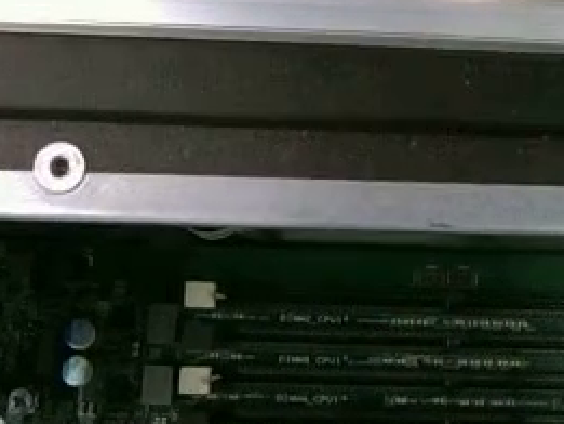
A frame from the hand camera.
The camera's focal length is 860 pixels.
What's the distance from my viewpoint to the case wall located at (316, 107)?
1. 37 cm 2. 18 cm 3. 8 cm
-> 3
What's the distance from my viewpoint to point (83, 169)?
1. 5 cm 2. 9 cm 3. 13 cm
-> 2
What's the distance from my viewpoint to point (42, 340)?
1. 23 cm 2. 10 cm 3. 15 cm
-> 1
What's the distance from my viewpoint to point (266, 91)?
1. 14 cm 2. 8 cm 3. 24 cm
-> 2
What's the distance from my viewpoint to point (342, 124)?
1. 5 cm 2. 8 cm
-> 2
